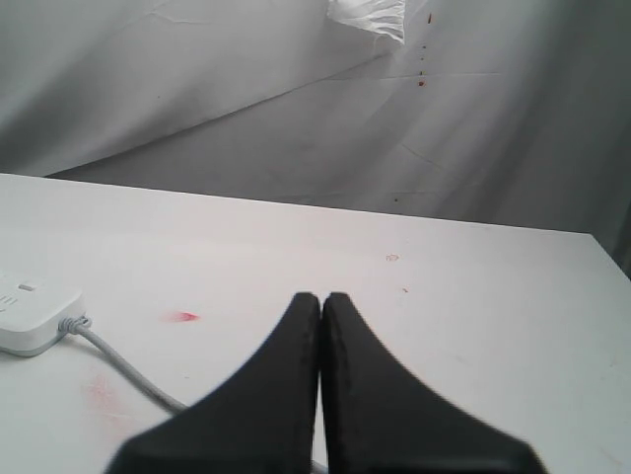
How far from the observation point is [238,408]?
0.07 m

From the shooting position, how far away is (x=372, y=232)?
2.076ft

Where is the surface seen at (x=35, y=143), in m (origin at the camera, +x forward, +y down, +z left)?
(0.996, -0.149, 0.567)

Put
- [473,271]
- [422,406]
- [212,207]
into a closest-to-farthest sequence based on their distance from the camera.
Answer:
[422,406]
[473,271]
[212,207]

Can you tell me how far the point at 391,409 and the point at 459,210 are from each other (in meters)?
0.96

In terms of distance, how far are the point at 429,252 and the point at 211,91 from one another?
0.56 m

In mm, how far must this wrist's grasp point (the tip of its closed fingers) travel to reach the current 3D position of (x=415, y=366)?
307

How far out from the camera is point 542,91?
34.48 inches

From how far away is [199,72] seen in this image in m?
0.92

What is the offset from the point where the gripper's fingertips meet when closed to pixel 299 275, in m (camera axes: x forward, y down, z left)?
(0.408, 0.029, 0.019)

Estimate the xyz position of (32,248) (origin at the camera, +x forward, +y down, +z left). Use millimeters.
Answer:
(551, 35, 318)

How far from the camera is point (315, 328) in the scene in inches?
3.80

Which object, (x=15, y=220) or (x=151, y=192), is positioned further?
(x=151, y=192)

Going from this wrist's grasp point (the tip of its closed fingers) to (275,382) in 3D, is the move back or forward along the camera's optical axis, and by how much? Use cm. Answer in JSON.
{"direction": "back", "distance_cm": 4.5}

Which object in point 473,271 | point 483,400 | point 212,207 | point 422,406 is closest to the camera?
point 422,406

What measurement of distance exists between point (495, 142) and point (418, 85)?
0.18m

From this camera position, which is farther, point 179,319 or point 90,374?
point 179,319

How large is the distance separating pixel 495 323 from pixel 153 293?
1.090 feet

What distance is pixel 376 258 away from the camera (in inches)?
22.45

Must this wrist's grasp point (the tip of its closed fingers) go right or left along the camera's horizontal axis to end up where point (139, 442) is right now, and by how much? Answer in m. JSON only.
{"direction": "left", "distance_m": 0.021}

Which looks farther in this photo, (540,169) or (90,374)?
(540,169)

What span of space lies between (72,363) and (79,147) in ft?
2.38

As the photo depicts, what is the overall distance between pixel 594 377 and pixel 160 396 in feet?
1.13

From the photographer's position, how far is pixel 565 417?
361 millimetres

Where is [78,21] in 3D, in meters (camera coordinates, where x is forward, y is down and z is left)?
(0.885, -0.353, 0.428)

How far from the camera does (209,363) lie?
1.299 ft

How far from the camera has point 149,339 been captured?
42.0 centimetres
